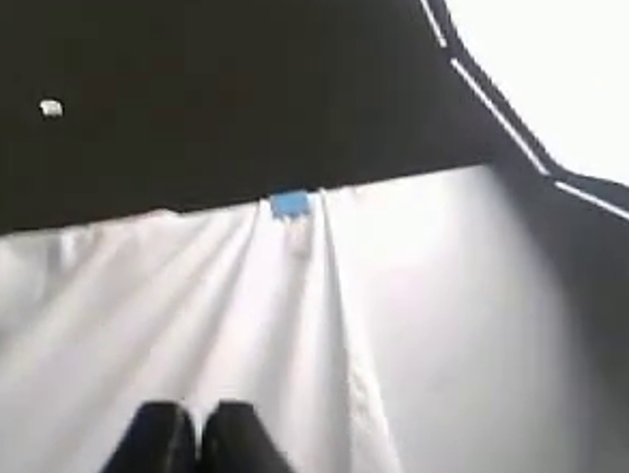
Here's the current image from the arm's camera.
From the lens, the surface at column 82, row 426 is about 1.198 m away.
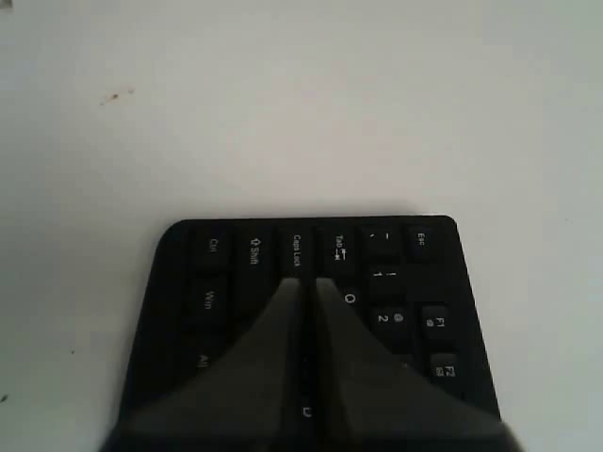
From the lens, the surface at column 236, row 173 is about 0.244 m away.
